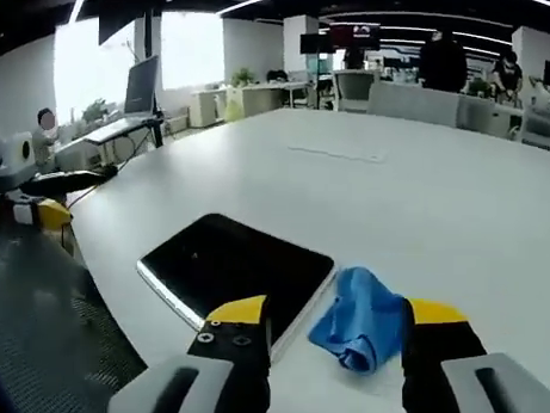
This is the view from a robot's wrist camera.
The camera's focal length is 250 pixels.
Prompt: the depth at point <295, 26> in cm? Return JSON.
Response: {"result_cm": 567}

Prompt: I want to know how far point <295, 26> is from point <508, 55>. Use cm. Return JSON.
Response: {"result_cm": 547}

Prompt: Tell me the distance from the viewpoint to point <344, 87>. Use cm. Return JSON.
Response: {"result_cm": 203}

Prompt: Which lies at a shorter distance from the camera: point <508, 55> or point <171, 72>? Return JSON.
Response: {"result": "point <508, 55>"}

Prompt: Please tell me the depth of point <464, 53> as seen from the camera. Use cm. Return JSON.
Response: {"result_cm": 147}

